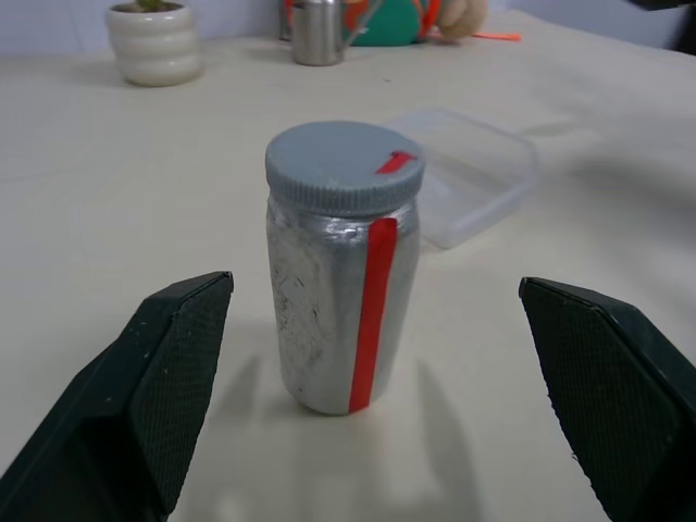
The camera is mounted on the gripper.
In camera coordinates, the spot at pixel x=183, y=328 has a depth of 7.4 centimeters.
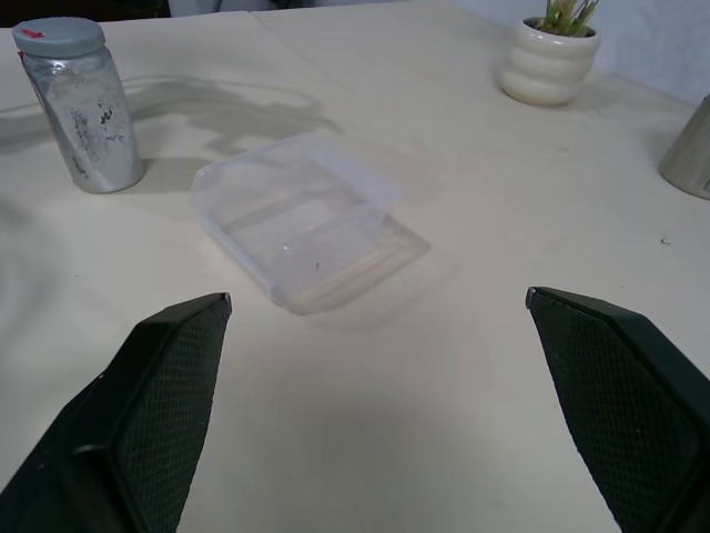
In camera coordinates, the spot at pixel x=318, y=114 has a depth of 44.7 centimeters.
